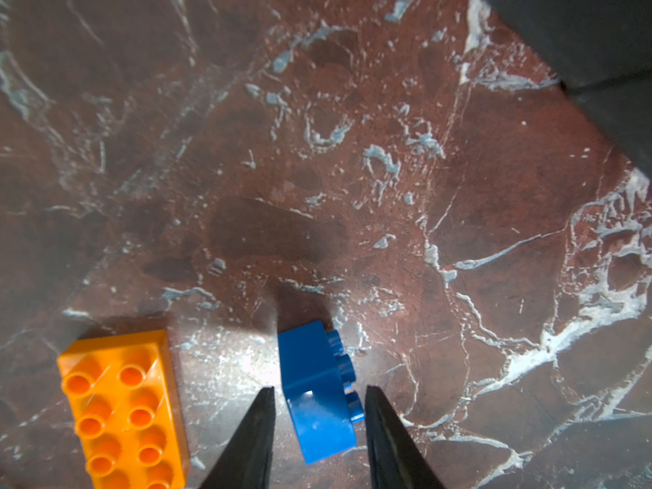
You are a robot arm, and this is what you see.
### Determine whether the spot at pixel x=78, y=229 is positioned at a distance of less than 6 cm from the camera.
No.

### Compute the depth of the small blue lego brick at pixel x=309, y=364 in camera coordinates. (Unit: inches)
3.7

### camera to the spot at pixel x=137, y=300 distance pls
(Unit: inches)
4.0

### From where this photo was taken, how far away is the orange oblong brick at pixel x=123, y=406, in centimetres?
9.8

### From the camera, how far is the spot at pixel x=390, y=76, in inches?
4.0

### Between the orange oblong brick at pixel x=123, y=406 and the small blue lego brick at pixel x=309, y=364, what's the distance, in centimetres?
7.1

